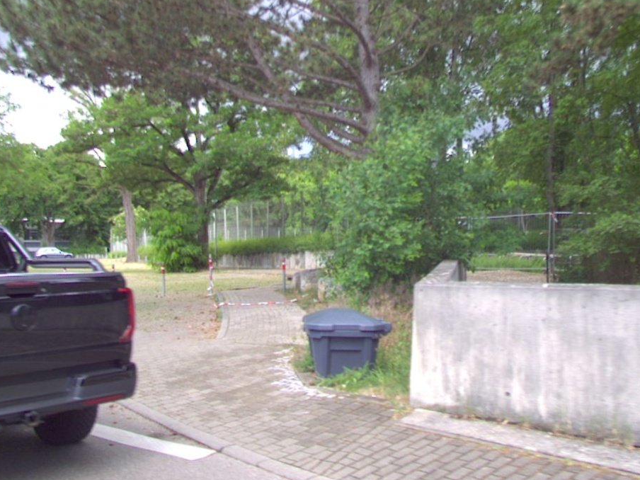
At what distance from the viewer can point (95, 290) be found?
13.1 feet

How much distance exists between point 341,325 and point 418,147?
4.10 metres

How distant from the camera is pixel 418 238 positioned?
10.6 metres

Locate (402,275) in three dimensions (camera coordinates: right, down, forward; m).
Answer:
(1.21, 0.51, 10.36)

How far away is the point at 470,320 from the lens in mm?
5444

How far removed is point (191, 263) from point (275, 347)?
2760 centimetres

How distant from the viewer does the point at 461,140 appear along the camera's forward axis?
1103 centimetres

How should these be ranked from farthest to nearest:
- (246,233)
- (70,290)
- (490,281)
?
(246,233) > (490,281) > (70,290)

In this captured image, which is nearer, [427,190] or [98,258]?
[98,258]

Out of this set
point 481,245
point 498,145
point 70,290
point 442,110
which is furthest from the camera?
point 498,145

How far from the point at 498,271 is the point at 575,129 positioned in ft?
38.5

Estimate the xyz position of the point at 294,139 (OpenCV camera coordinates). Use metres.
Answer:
(-1.15, -4.40, 31.70)

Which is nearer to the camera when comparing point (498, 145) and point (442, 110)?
point (442, 110)

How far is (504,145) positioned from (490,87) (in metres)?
1.24

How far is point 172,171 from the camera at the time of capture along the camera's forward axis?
35535mm

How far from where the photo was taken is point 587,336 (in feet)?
15.9

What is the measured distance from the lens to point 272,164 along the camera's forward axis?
31634 millimetres

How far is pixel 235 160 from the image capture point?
31907mm

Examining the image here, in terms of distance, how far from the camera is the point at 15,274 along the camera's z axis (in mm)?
3641

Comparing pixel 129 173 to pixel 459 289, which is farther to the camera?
pixel 129 173

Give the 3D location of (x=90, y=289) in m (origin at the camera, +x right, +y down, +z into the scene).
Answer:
(-1.31, 0.27, 4.01)

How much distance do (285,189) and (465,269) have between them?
31.9 m

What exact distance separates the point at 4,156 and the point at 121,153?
477 inches
